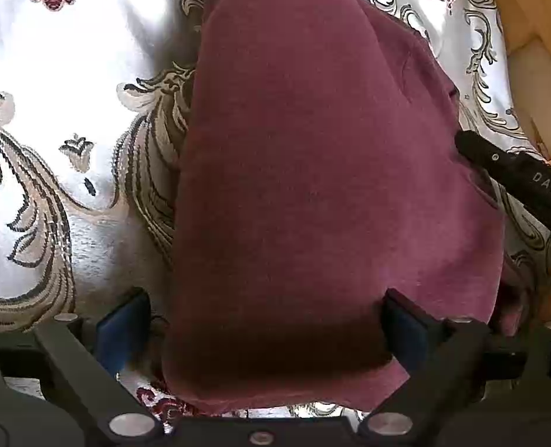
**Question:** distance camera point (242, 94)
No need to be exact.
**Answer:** 6 in

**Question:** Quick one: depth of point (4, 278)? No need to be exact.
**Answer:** 5 in

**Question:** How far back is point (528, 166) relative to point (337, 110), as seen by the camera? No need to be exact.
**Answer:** 3 in

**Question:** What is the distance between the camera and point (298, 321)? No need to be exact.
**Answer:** 5 in

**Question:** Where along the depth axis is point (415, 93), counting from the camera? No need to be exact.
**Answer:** 11 in

